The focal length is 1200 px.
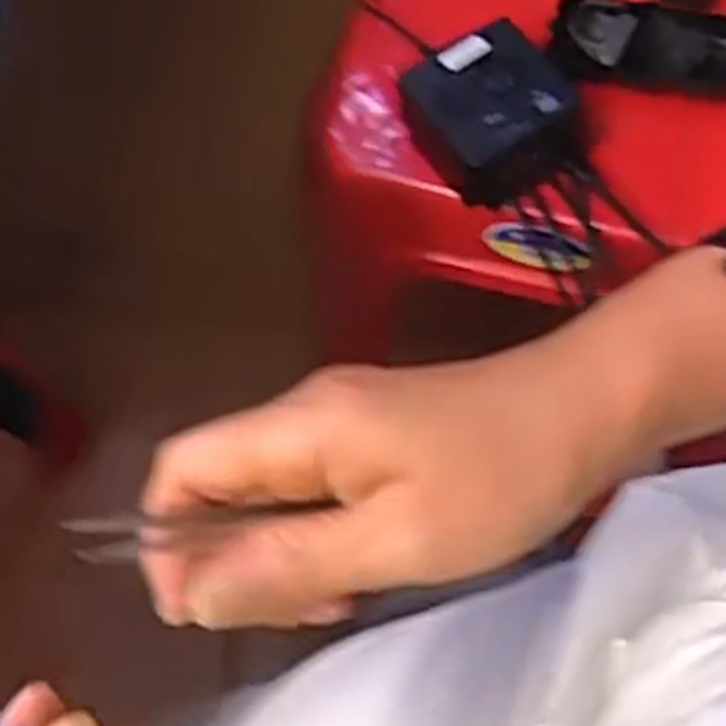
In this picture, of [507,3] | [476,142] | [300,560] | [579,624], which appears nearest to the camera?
[300,560]

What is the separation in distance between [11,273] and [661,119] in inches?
28.46

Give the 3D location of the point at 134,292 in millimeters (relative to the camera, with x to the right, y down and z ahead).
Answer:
(-224, -72, 1215)

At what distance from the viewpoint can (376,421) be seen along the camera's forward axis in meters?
0.325

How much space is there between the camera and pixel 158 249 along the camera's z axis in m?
1.202

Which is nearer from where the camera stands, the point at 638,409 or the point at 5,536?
the point at 638,409

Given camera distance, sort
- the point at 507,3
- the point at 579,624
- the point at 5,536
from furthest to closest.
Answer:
the point at 507,3
the point at 5,536
the point at 579,624

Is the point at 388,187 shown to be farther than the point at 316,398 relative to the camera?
Yes

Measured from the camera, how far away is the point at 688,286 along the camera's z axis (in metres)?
0.347

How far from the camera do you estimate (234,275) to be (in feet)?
4.079

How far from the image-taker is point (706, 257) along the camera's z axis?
0.351 m

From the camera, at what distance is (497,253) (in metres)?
0.659

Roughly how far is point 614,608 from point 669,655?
0.101 ft

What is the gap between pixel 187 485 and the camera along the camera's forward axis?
1.100 ft

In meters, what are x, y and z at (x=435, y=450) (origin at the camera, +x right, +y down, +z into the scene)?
(0.020, 0.023, 0.322)

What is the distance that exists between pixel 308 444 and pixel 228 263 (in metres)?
0.922

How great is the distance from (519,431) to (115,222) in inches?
35.53

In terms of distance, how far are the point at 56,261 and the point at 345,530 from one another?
2.975ft

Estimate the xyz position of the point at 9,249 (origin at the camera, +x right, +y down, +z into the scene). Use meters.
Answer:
(-0.328, -0.109, 1.156)

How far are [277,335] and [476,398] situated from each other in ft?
2.994

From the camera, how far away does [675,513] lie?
46.9cm

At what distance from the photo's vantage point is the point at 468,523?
1.062ft

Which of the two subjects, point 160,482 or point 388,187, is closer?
point 160,482
